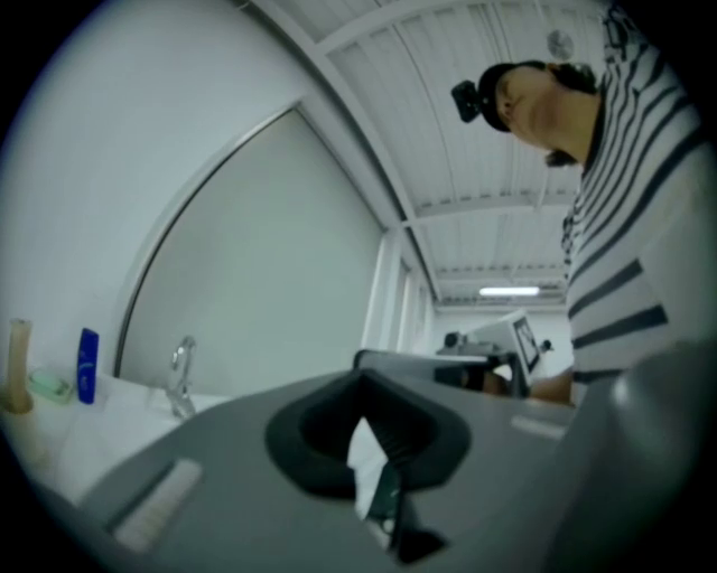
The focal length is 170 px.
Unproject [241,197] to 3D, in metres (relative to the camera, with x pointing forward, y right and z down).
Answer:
(0.634, -0.543, -0.412)

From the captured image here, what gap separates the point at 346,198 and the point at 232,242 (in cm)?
102.4

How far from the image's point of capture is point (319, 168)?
1074 millimetres

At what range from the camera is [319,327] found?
1055 millimetres

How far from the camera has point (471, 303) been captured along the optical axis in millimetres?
3653

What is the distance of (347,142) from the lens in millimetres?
1111

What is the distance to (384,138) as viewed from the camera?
1242 mm

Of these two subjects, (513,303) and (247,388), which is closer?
(247,388)

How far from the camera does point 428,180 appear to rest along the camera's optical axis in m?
1.552

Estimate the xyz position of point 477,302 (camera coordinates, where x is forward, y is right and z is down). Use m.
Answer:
(3.560, 2.851, 0.394)

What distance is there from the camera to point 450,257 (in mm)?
2660

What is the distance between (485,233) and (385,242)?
4.780 feet

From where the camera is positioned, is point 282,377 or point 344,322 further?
point 344,322

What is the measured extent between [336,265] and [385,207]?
941 mm

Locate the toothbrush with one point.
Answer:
[19,364]

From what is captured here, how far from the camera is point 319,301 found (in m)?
1.067

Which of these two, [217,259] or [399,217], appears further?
[399,217]

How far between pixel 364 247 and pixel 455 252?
1.783 meters
